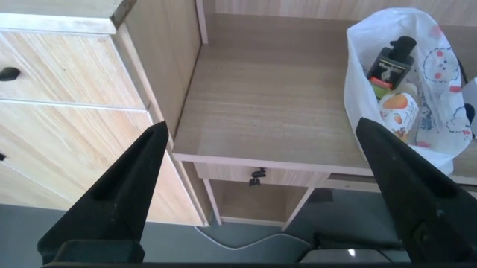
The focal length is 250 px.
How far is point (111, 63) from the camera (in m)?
0.29
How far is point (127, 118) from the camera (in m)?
0.39
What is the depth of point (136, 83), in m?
0.32
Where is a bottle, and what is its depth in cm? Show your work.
Location: (388, 71)
Opposite edges: (378, 55), (405, 75)
Apparent span = sqrt((405 - 378)^2 + (75 - 55)^2) = 34 px
Actual span: about 6.2 cm
Distance = focal length * actual span / apparent span = 250 * 6.2 / 34 = 45.6 cm
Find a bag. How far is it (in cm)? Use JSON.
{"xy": [441, 141], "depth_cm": 43.4}
